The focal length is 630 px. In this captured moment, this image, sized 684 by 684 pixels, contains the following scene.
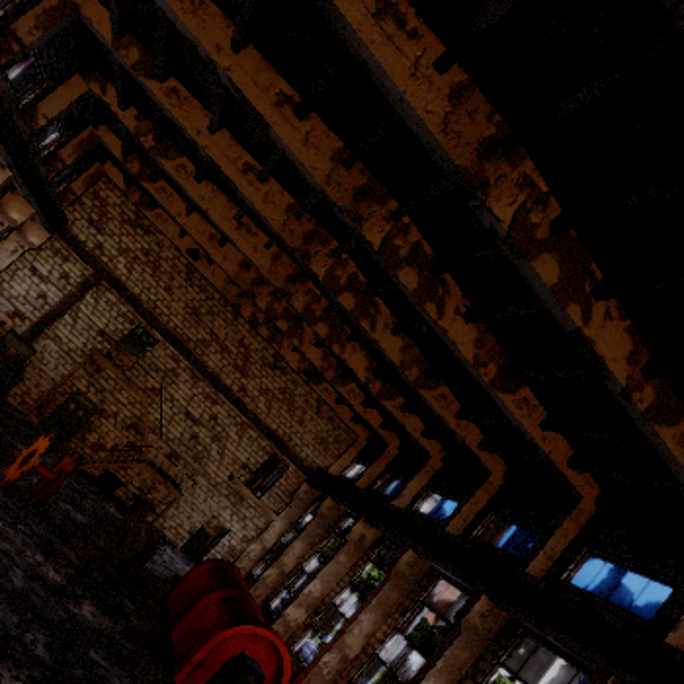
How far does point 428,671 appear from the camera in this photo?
14.0m

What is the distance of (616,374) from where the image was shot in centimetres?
1047

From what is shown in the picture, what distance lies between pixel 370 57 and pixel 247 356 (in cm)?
2293

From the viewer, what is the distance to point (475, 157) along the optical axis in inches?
388

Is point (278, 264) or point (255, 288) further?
point (255, 288)

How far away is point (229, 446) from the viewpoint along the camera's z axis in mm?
30828

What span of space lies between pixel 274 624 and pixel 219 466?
1033 cm

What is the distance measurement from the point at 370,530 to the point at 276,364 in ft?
37.3

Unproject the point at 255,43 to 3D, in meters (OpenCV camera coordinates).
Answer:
(-1.68, -5.82, 13.50)

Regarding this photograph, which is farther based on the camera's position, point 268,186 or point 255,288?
point 255,288

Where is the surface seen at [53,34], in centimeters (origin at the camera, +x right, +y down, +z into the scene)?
(-706, -745, 1712)

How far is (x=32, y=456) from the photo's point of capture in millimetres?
17520

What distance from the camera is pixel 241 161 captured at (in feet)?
58.9

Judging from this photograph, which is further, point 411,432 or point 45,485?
point 411,432

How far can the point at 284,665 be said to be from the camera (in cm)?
1471

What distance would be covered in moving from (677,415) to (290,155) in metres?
9.30

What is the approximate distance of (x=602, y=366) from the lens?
34.6ft

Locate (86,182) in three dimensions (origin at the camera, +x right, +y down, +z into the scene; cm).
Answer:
(-1109, -676, 2939)

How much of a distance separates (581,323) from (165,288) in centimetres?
2363

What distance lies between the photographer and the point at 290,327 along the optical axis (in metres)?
27.3

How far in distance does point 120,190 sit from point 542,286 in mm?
24593

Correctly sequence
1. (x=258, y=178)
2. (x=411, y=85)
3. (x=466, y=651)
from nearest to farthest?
1. (x=411, y=85)
2. (x=466, y=651)
3. (x=258, y=178)

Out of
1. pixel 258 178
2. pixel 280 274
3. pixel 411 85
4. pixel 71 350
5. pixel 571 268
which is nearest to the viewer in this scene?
pixel 411 85
